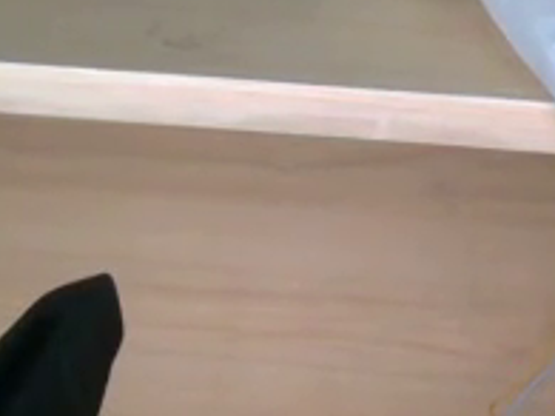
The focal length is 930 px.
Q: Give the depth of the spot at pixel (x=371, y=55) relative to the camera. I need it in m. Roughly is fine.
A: 0.35 m
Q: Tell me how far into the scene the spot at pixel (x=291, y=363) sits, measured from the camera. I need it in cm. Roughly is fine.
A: 94 cm
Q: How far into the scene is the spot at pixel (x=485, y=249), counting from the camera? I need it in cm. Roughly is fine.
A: 84 cm
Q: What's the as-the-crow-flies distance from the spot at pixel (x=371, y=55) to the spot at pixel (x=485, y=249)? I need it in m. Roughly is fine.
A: 0.52 m
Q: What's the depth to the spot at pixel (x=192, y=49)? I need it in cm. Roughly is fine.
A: 36 cm
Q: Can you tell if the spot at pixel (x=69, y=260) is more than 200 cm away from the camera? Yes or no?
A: no
